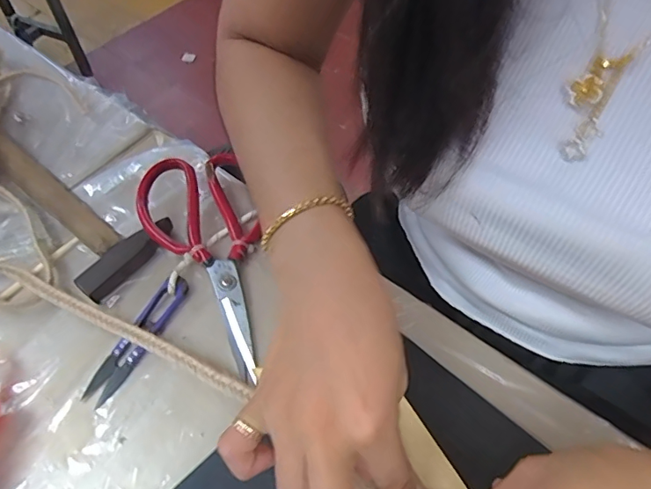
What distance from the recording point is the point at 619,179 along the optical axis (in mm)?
194

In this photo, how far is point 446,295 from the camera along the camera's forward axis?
35.8cm

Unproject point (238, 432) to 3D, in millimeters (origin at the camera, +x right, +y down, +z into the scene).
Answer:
(-43, 92, 243)

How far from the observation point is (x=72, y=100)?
48.8 cm

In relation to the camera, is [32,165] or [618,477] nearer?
[618,477]

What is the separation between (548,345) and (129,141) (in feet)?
1.28

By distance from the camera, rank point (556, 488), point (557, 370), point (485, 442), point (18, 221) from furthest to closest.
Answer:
point (18, 221) > point (557, 370) > point (485, 442) > point (556, 488)

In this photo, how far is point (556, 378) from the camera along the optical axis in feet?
1.09

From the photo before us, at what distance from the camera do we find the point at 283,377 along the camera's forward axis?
240 millimetres

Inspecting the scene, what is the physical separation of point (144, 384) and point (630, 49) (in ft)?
1.05

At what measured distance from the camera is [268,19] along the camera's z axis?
1.097 ft

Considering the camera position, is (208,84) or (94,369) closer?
(94,369)

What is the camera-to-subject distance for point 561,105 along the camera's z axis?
195mm

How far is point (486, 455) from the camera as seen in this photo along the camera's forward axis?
0.936 ft

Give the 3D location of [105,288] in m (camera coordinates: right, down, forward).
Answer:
(-0.163, 0.033, 0.366)

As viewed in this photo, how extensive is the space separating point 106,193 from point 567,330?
0.37m

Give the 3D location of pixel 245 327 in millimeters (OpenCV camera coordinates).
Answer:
(-57, 58, 348)

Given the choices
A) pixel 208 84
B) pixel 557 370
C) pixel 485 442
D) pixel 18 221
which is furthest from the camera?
pixel 208 84

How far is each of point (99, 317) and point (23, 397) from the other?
6.9 cm

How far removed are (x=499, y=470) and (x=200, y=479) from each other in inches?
6.59

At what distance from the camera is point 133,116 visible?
1.573 ft

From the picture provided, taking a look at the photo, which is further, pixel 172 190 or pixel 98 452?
pixel 172 190
